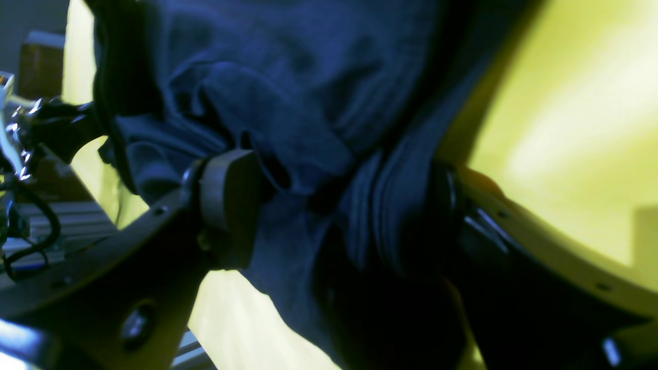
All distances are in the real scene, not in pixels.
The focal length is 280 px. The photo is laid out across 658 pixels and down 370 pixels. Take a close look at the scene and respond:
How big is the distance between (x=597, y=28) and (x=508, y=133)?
3.1cm

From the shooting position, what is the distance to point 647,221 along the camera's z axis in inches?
2.63

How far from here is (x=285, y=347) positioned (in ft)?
0.500

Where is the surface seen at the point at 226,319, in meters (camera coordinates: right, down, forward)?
(-0.068, 0.089, 0.187)

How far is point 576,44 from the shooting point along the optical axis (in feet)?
0.235

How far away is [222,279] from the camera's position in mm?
187

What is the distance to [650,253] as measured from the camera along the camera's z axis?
0.067m

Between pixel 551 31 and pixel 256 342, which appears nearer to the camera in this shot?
pixel 551 31

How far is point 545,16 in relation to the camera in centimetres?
7.5

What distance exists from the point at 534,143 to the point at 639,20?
0.034 metres

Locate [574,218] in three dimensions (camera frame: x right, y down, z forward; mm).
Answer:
(66, 9, 75)

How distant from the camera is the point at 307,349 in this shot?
14.2 cm

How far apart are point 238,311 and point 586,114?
0.189 metres

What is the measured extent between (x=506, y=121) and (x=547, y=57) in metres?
0.019

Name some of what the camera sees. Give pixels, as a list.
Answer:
- shirt (318, 170)

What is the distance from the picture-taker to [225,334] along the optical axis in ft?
0.621

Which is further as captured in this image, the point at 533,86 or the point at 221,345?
the point at 221,345
